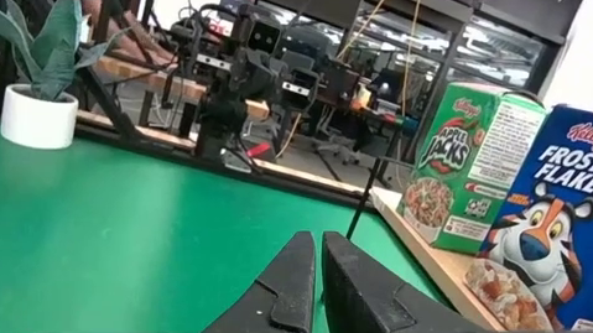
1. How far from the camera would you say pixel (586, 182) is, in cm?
24.3
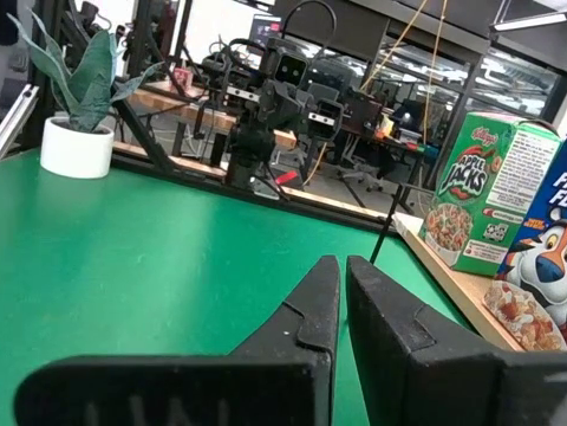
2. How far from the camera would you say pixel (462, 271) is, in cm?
35.2
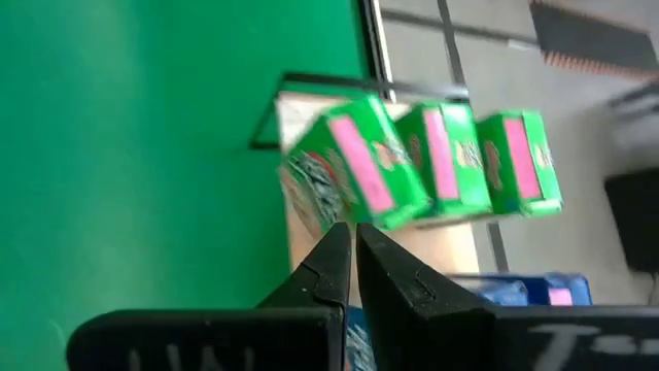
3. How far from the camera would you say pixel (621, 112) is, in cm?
240.1
